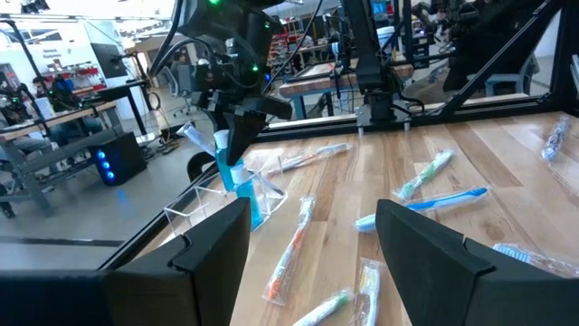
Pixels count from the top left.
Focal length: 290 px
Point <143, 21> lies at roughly 4.202 metres from the camera.
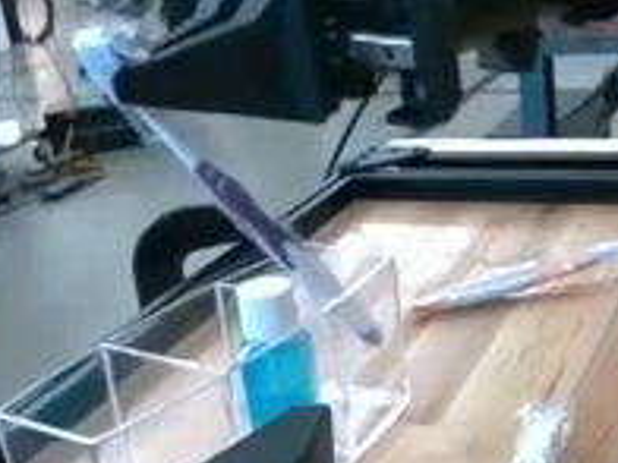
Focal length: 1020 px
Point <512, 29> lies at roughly 0.476 metres from the camera.
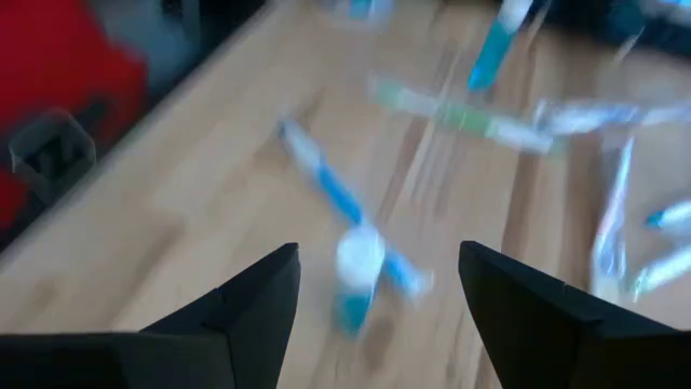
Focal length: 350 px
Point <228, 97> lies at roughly 0.328 metres from the camera.
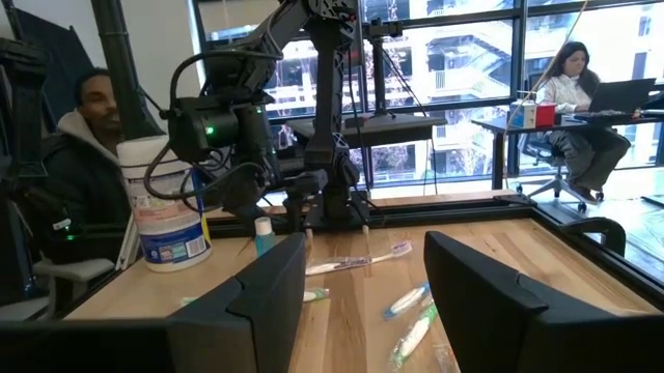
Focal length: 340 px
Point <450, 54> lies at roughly 3.241 metres from the camera.
